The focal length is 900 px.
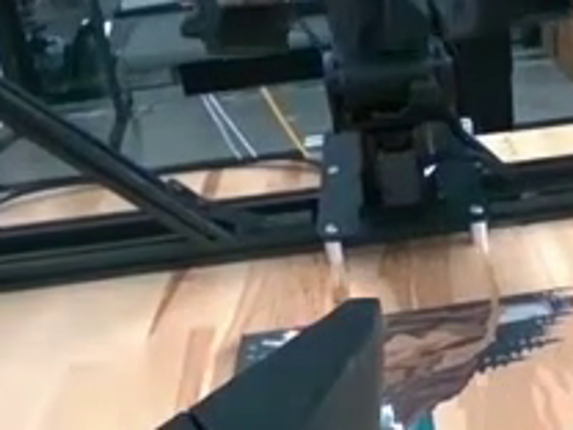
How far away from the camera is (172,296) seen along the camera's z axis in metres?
0.65

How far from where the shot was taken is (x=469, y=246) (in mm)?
627

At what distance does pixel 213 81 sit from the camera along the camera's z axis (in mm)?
1016

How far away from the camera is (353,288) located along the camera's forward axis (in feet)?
2.00

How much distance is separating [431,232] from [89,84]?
3.20 metres

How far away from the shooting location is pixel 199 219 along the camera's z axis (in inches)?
26.49

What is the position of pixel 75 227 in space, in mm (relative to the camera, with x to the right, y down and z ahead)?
(-155, 8, 729)

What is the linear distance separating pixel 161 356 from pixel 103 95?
320.0 cm

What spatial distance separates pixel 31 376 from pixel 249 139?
239.2cm

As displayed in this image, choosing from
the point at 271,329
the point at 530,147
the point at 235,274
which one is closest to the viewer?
the point at 271,329

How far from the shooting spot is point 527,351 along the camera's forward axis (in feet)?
1.64

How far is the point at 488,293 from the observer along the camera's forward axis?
571 mm

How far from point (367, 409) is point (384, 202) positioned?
57.1cm

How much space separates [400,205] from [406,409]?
0.699ft

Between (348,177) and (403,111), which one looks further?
(348,177)

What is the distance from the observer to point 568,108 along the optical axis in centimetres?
292.6

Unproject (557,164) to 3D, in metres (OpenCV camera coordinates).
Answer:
(0.218, -0.041, 0.694)

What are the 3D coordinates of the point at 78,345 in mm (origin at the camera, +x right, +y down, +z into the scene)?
(-128, 83, 614)

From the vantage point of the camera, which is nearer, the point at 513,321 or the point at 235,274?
the point at 513,321

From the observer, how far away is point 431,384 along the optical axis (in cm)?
49.3

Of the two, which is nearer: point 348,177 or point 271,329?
point 271,329

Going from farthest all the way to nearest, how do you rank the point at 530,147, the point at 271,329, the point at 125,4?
the point at 125,4
the point at 530,147
the point at 271,329

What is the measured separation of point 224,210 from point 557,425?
0.32 m
